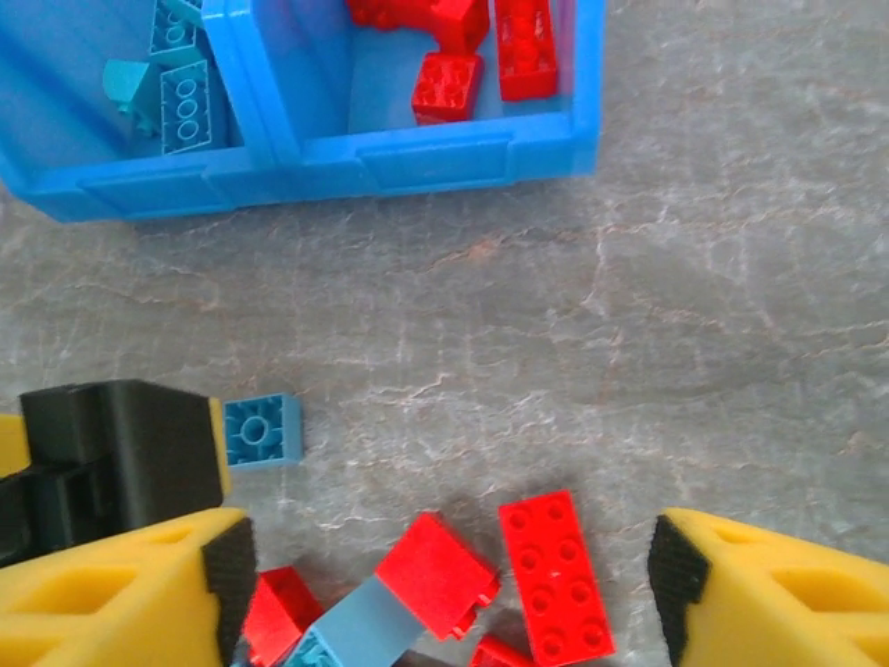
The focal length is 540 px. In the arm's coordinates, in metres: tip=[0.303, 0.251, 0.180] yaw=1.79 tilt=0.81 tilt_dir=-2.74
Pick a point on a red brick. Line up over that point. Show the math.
Red brick: at (559, 577)
Spot straight below the gripper: (515, 526)
Gap right in the picture ≈ 0.017 m
Gap up in the picture ≈ -0.020 m
Picture right, in the arm's axes = (cos(yaw), sin(yaw)) = (cos(1.79), sin(1.79)) = (-0.217, 0.976)
Picture up, in the arm's axes = (-sin(yaw), cos(yaw)) = (-0.976, -0.217)
Move = gap right × picture right + gap up × picture up = 0.017 × (-0.217, 0.976) + (-0.020) × (-0.976, -0.217) = (0.016, 0.021) m
Goal = tip + move = (0.303, 0.251) + (0.016, 0.021) = (0.319, 0.272) m
Length of the move = √(0.016² + 0.021²) = 0.026 m
Lined up to begin with (within 0.02 m)? 0.026 ≥ 0.02, so no
